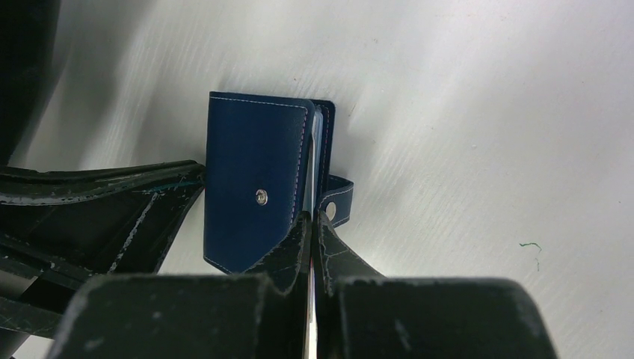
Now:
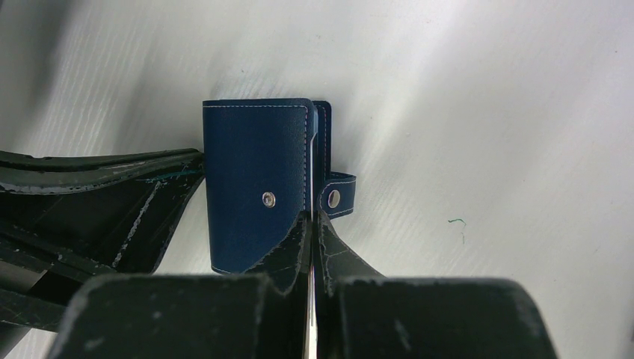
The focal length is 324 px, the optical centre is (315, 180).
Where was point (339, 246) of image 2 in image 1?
on the gripper
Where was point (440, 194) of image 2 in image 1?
[511, 213]
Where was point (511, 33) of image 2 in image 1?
[610, 25]
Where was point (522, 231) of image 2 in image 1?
[615, 261]
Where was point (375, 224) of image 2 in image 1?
[433, 243]
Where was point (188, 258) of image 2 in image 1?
hidden
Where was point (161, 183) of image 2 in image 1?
moved
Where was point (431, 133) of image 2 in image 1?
[502, 145]
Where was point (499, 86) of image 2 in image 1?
[590, 89]
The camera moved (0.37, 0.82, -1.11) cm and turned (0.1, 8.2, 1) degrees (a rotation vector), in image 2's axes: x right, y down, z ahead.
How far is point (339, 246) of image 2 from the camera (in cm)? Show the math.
Same point in image 1: it moves with the camera, so can't triangulate
Estimated depth: about 9.9 cm
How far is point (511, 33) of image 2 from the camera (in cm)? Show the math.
Same point in image 1: (610, 25)
Lens distortion: small
With the camera's turn undone = (610, 25) rotated by (-0.1, -8.2, -1) degrees = (532, 38)
Disparity in x = 532 - 511 = 21 px
Pixels from centre = 532 - 315 = 217 px
Depth = (focal length * move right - pixels from centre * move ahead) / disparity = (324 * 0.37 - 217 * (-1.11)) / 21 = (119.88 - (-240.87)) / 21 = 360.75 / 21 = 17.2 cm
